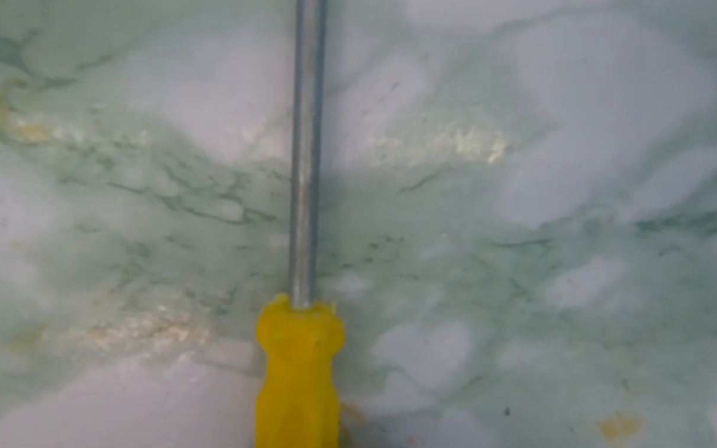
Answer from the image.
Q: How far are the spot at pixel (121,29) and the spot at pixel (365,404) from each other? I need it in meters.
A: 0.088 meters
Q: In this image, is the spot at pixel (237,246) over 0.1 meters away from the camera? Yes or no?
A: No
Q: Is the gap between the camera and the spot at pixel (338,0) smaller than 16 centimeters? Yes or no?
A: Yes
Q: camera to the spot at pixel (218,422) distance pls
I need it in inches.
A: 3.4 inches
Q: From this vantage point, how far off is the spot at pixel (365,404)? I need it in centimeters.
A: 9.0 centimeters
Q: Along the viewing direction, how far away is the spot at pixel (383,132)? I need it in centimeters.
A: 8.1 centimeters
